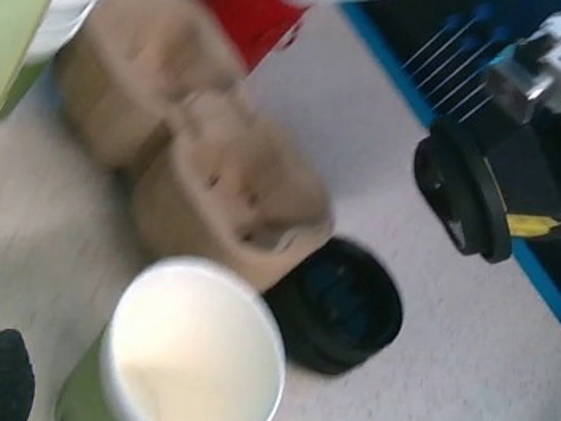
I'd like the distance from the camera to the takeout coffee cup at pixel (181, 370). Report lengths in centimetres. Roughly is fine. 32
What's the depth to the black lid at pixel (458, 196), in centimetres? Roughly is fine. 32
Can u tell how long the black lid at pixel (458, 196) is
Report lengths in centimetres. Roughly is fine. 8
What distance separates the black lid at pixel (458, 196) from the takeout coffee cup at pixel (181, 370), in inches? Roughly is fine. 7
